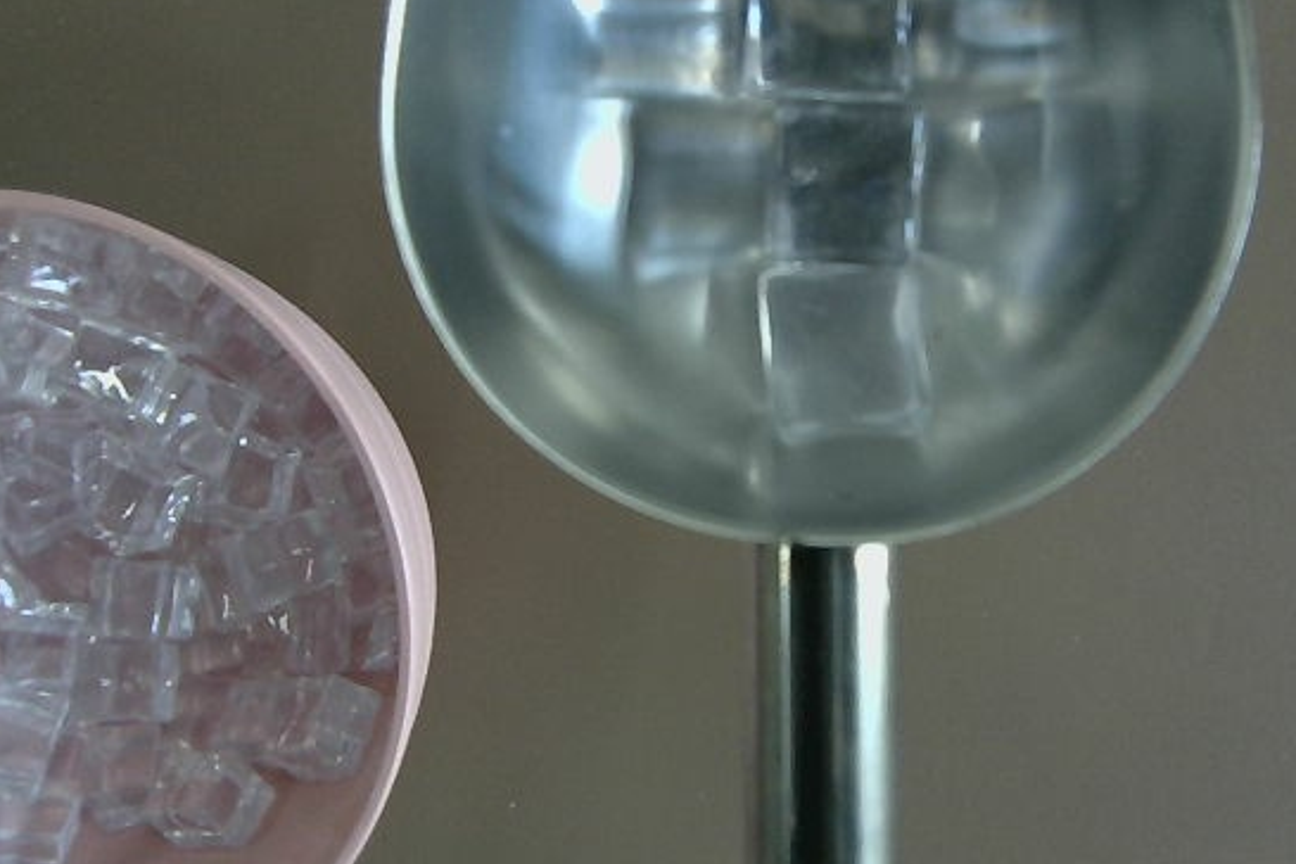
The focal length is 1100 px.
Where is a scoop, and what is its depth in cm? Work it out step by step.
Pixel: (822, 131)
Edges: (466, 370), (1180, 370)
Size in pixels = 1180 - 466 = 714 px
Actual size ≈ 7.9 cm
Distance from the camera = focal length * actual size / size in pixels = 1100 * 7.9 / 714 = 12.2 cm
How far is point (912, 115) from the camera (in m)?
0.115
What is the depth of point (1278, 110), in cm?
31.5
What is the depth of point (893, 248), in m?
0.114
